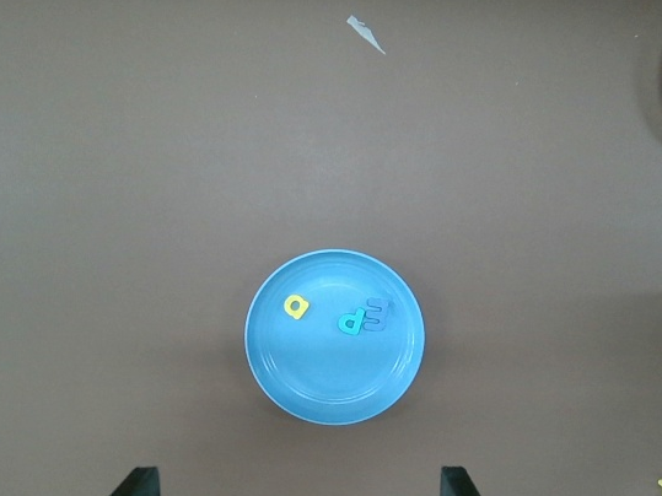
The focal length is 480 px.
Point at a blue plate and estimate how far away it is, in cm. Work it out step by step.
Location: (337, 360)
Edges: (246, 337), (424, 337)
Size in pixels = 424 - 246 = 178 px
True size ≈ 19.7 cm
Depth = focal length * true size / size in pixels = 480 * 19.7 / 178 = 53.1 cm
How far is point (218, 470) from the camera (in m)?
0.569
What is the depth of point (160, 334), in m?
0.550
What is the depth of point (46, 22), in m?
0.510
